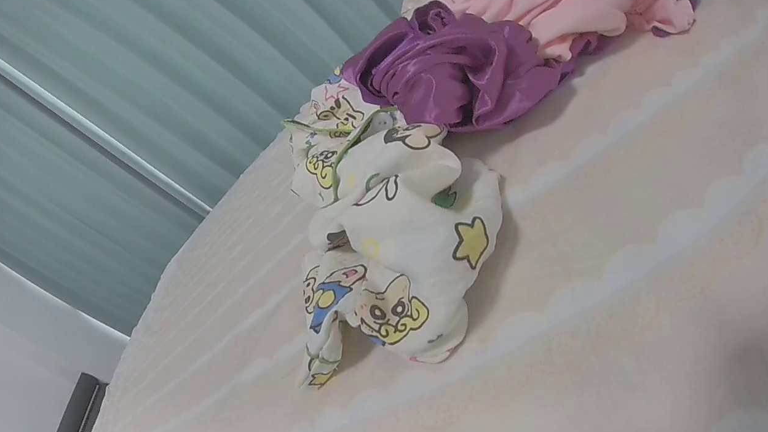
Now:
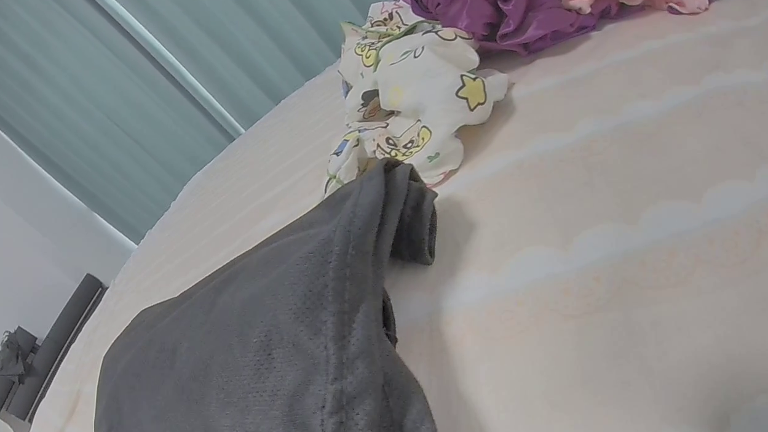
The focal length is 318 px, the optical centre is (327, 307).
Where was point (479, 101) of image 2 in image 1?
[481, 251]
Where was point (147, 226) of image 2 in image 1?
[133, 317]
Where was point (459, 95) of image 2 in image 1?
[457, 255]
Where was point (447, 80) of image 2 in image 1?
[438, 238]
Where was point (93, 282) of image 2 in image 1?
[89, 380]
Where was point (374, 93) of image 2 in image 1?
[342, 235]
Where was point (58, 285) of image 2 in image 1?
[55, 390]
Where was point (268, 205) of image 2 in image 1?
[247, 342]
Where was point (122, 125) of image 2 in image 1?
[89, 222]
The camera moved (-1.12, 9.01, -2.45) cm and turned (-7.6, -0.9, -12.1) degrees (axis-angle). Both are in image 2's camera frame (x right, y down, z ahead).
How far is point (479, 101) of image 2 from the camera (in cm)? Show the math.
Same point in image 1: (481, 251)
Lens distortion: too large to triangulate
Estimated depth ≈ 15.2 cm
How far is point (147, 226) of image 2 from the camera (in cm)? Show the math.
Same point in image 1: (133, 317)
Lens distortion: too large to triangulate
Estimated depth ≈ 224.4 cm
